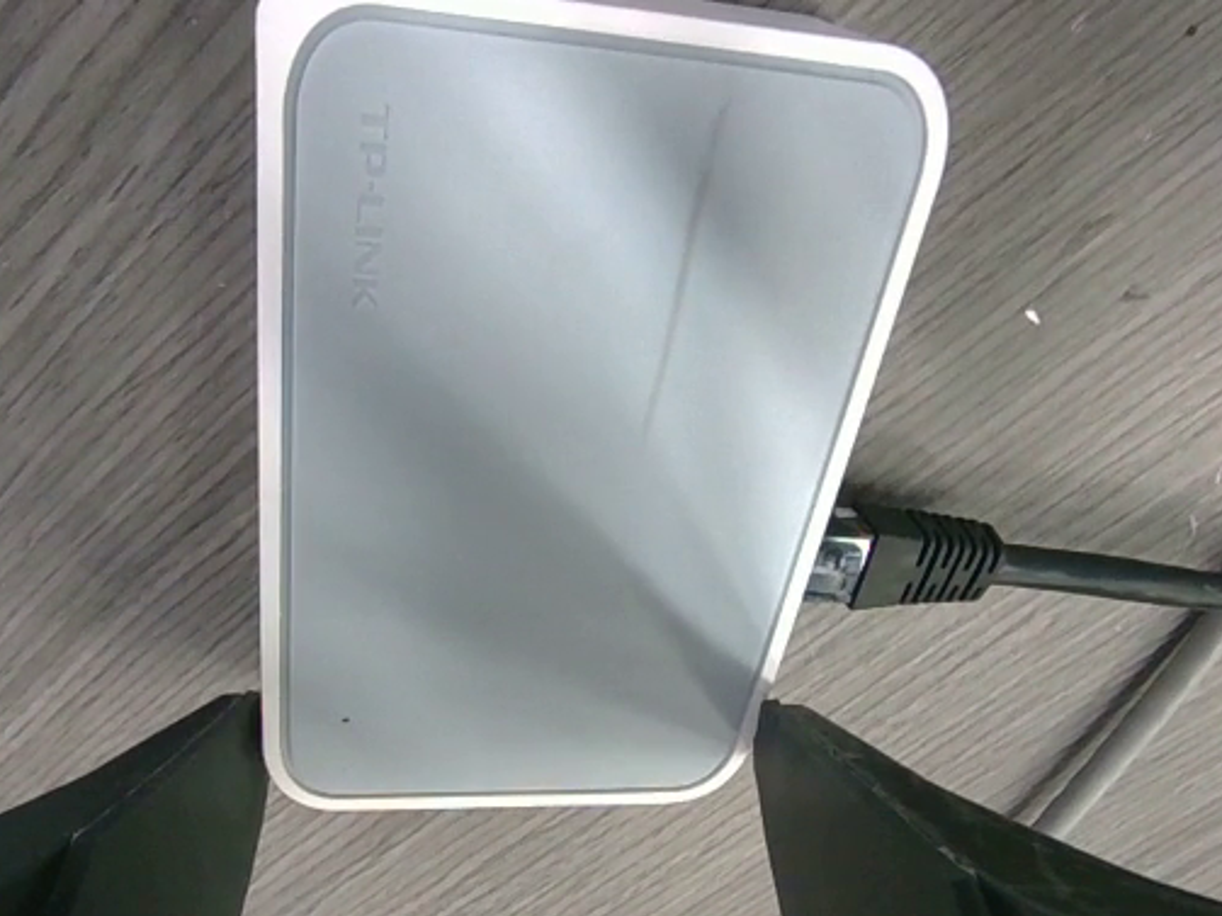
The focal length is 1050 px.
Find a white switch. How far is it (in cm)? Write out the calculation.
Location: (591, 392)
Endpoints: (261, 405), (866, 405)
Span in pixels = 866 − 261 = 605 px
Actual span ≈ 6.9 cm
Depth = focal length × actual span / span in pixels = 1050 × 6.9 / 605 = 12.0 cm
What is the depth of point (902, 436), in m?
0.153
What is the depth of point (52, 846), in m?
0.088
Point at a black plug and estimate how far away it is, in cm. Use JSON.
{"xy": [907, 560], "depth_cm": 14.8}
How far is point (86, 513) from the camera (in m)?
0.140
